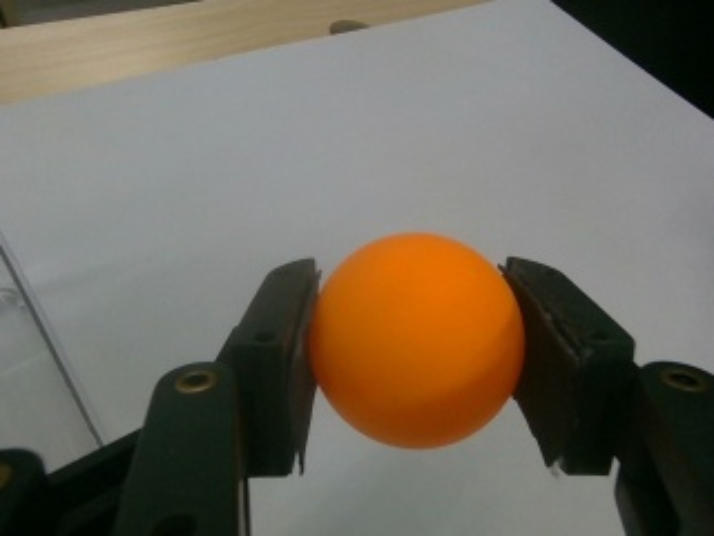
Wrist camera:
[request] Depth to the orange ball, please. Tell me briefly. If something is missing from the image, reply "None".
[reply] Estimated at 6.6 cm.
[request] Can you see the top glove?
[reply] no
